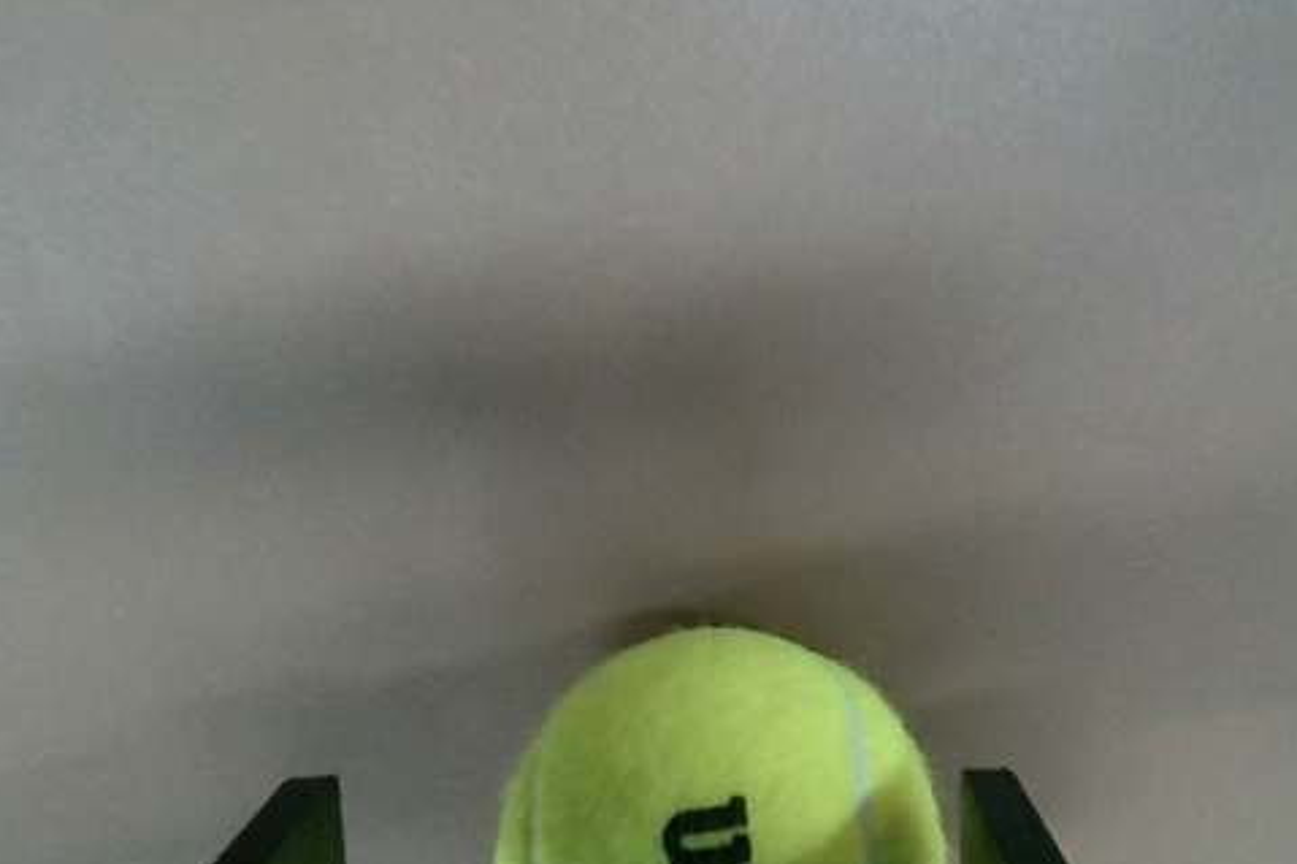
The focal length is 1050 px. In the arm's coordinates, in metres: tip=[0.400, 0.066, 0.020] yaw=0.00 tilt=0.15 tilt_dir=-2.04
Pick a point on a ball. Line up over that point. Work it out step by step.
Ball: pixel (724, 859)
Going straight down, the gripper lands at: (652, 792)
Gap right in the picture ~ 0.013 m
Gap up in the picture ~ 0.003 m
Picture right, in the arm's axes = (cos(yaw), sin(yaw)) = (cos(0.00), sin(0.00)) = (1.000, 0.000)
Picture up, in the arm's axes = (-sin(yaw), cos(yaw)) = (0.000, 1.000)
Move = gap right * picture right + gap up * picture up = 0.013 * (1.000, 0.000) + 0.003 * (0.000, 1.000) = (0.013, 0.003) m
New position = tip + move = (0.400, 0.066) + (0.013, 0.003) = (0.413, 0.069) m
Length of the move = sqrt(0.013**2 + 0.003**2) = 0.013 m
Lined up before moving (within 0.02 m)? 0.013 < 0.02, so yes
